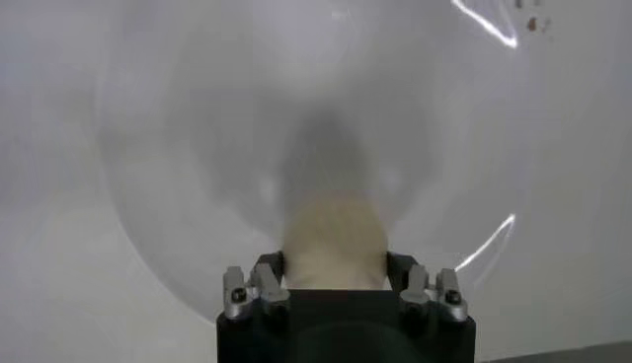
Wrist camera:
Q: What's the camera depth reading for the plate at (198, 177)? Measure in meters. Digits only.
A: 0.242
Q: Please estimate how far the spot at pixel (351, 271) lies from the plate at (198, 177). Measure in meters. Digits only.
A: 0.131
Q: So how far away from us is the bun at (334, 242) in this picture? Measure in meters. Digits only.
A: 0.222
Q: Quick one: depth of the spot at pixel (190, 92)? Measure in meters. Digits only.
A: 0.235
